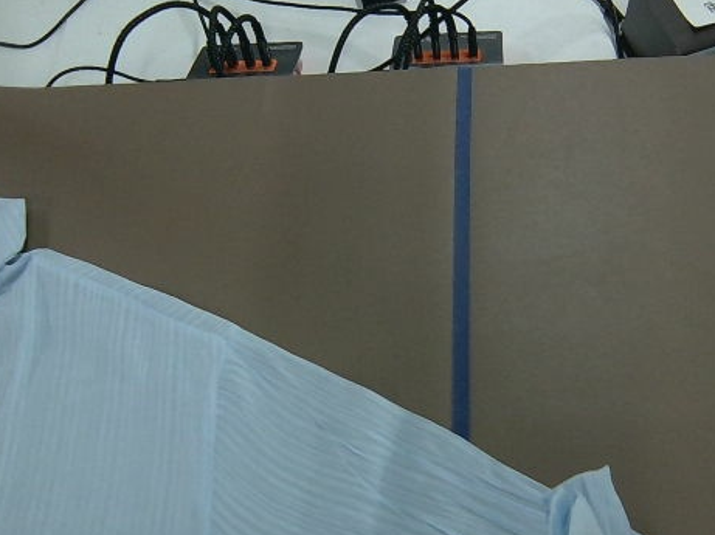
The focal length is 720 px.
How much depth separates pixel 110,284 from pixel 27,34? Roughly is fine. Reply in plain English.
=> The depth gap between pixel 110,284 and the farther pixel 27,34 is 26 cm.
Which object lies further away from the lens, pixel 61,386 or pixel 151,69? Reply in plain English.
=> Between pixel 151,69 and pixel 61,386, the one that lies farther from the camera is pixel 151,69.
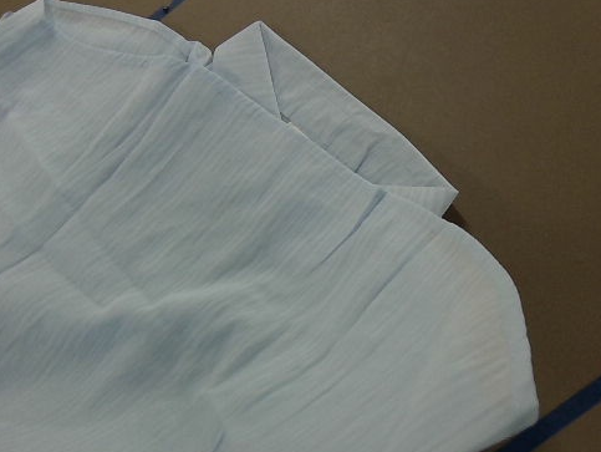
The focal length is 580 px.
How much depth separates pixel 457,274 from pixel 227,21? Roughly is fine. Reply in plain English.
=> The depth gap between pixel 457,274 and the farther pixel 227,21 is 15 cm.
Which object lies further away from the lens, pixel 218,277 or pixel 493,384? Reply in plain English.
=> Between pixel 493,384 and pixel 218,277, the one that lies farther from the camera is pixel 218,277.
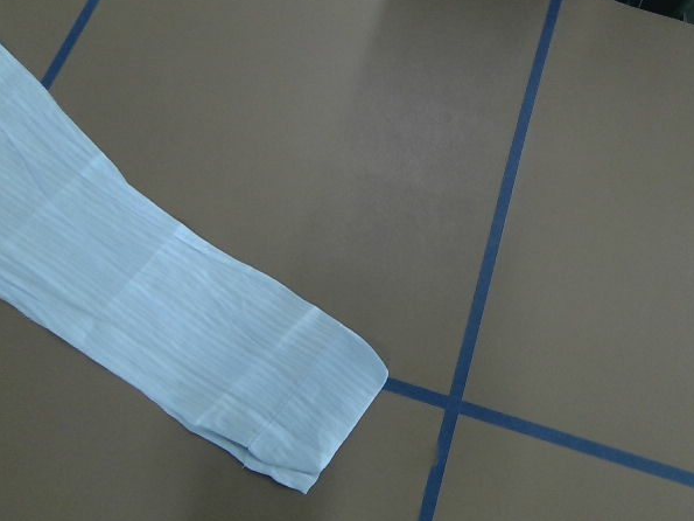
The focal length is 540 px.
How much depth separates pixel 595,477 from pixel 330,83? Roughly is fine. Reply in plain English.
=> The depth gap between pixel 595,477 and the farther pixel 330,83 is 8 cm.
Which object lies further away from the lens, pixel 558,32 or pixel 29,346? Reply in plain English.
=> Between pixel 29,346 and pixel 558,32, the one that lies farther from the camera is pixel 558,32.
